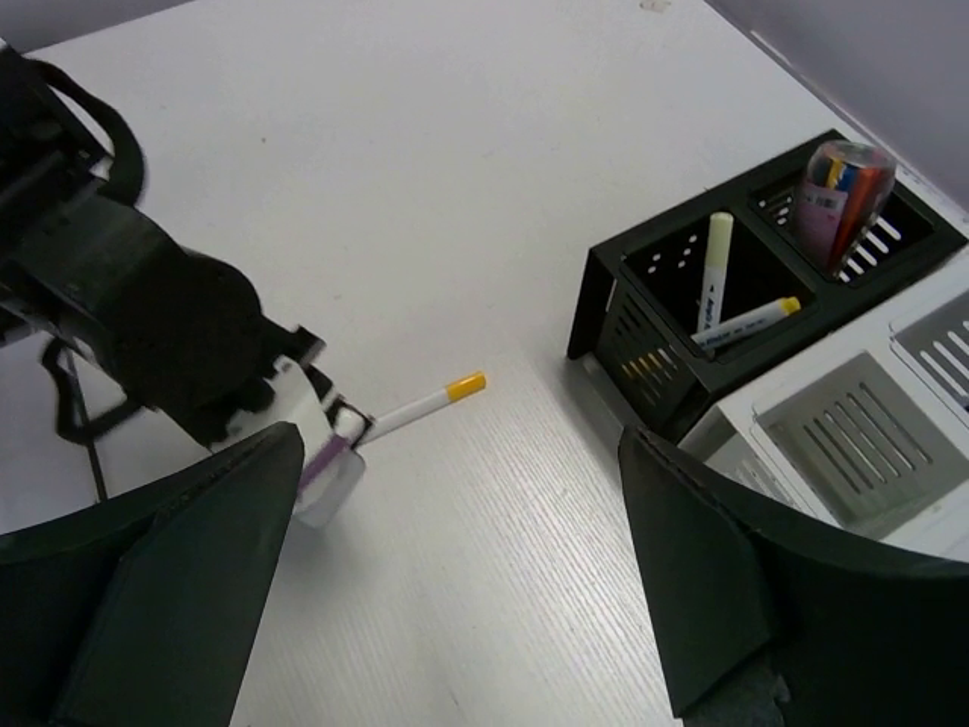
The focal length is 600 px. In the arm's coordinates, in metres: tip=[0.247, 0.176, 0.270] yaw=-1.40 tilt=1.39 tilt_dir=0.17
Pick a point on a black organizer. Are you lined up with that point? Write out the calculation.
Black organizer: pixel (638, 306)
Going straight down, the gripper lands at: (478, 592)
Error right in the image ≈ 0.092 m
Error up in the image ≈ 0.136 m
Image right, in the arm's axes = (cos(yaw), sin(yaw)) = (cos(-1.40), sin(-1.40)) = (0.170, -0.985)
Image up, in the arm's axes = (-sin(yaw), cos(yaw)) = (0.985, 0.170)
Move = error right * image right + error up * image up = 0.092 * (0.170, -0.985) + 0.136 * (0.985, 0.170) = (0.150, -0.067) m
Goal = tip + move = (0.247, 0.176) + (0.150, -0.067) = (0.397, 0.109) m
Length of the move = sqrt(0.150^2 + (-0.067)^2) = 0.164 m
Lined up (within 0.02 m)? 0.164 >= 0.02, so no
